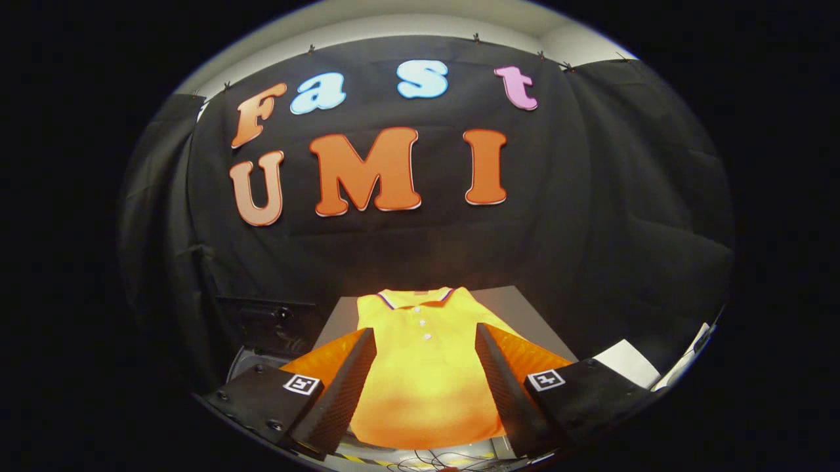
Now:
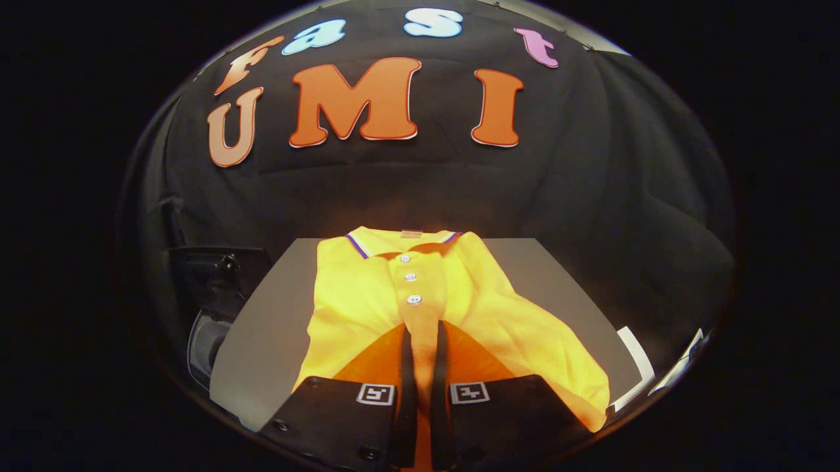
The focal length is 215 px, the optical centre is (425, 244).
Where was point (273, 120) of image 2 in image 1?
[297, 186]
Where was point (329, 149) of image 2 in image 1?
[351, 218]
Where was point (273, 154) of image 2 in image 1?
[301, 218]
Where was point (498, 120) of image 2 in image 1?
[487, 180]
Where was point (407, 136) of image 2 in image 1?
[414, 206]
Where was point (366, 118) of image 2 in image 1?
[378, 191]
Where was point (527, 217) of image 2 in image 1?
[523, 259]
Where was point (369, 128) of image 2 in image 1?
[382, 200]
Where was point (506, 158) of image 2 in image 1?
[497, 213]
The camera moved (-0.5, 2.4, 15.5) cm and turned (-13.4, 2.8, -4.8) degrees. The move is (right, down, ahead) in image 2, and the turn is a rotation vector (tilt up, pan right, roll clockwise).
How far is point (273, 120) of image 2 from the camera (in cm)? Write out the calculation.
Match in image 1: (297, 186)
Lens distortion: too large to triangulate
Depth by eye: about 44.6 cm
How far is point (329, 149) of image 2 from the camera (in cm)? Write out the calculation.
Match in image 1: (351, 218)
Lens distortion: too large to triangulate
Depth by eye: about 55.2 cm
